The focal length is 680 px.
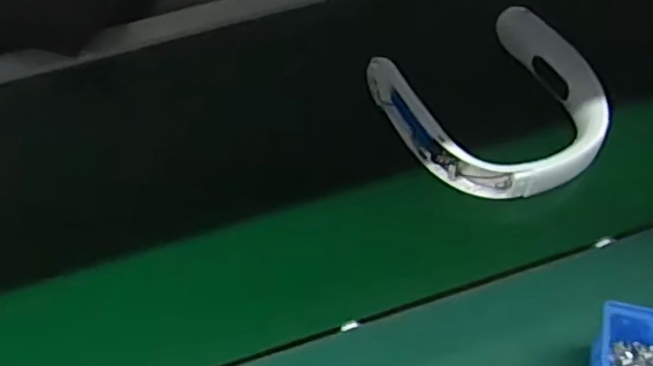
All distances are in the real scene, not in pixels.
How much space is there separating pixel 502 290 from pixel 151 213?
505 millimetres

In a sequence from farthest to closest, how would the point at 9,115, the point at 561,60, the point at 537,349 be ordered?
1. the point at 9,115
2. the point at 561,60
3. the point at 537,349

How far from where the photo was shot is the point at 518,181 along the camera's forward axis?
0.63 metres

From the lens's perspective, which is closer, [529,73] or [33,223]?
[529,73]

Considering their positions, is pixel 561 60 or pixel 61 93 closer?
pixel 561 60

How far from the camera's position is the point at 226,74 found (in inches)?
35.21

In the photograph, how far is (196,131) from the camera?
0.90m

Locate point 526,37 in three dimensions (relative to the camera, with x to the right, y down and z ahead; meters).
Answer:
(0.218, -0.158, 0.744)

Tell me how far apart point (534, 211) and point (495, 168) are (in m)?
0.08

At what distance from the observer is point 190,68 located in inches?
35.08

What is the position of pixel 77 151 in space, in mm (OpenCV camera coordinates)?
(-325, -41, 883)

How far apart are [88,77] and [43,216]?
0.624 ft

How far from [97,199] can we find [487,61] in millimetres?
522

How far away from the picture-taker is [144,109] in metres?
0.89

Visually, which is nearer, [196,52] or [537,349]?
[537,349]

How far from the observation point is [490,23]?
2.545 ft

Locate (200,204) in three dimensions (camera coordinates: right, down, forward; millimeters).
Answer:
(-166, 28, 897)

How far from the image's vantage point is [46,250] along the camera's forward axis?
0.88 metres

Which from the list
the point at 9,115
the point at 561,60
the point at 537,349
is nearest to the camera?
the point at 537,349

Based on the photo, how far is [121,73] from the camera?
0.88 metres

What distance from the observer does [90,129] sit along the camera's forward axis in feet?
2.90

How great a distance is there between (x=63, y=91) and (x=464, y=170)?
529 millimetres

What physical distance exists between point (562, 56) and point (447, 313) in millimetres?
311
